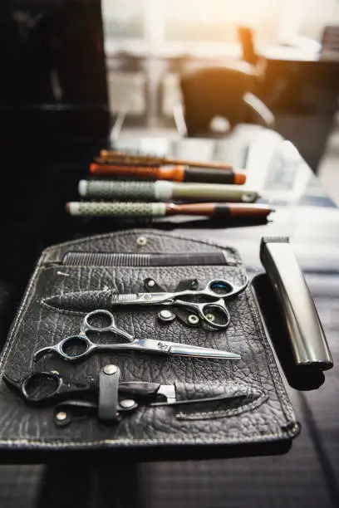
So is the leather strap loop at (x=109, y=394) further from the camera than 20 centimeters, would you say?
yes
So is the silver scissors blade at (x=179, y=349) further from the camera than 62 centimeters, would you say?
no
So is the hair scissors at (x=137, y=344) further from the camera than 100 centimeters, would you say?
no
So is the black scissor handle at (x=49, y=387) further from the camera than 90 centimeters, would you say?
no
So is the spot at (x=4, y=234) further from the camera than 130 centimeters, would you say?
no
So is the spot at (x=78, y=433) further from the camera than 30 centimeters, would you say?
yes
